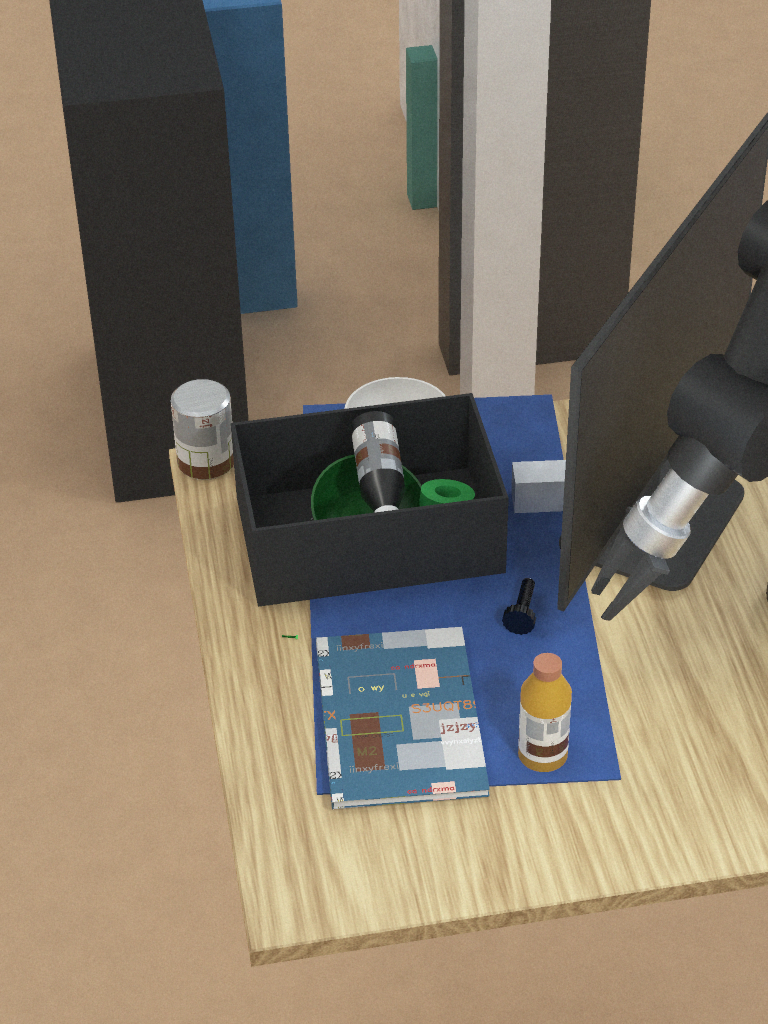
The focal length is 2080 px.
[request] How much distance separates the camera from the bolt at (521, 611), in centimeters? Tell me briefly.
[reply] The bolt at (521, 611) appears at a camera distance of 239 cm.
[request] How far off is the block at (538, 486) from whoever took this picture, in centimeters? Tell me briefly.
[reply] The camera is separated from the block at (538, 486) by 254 cm.
[request] Need depth of the can at (202, 429) from the camera. I need it in centimeters. Tell me briefly.
[reply] The can at (202, 429) sits 257 cm from the camera.
[request] Depth check: is the book at (400, 718) in front of the point at (330, 374) from the camera's point of view?
[reply] yes
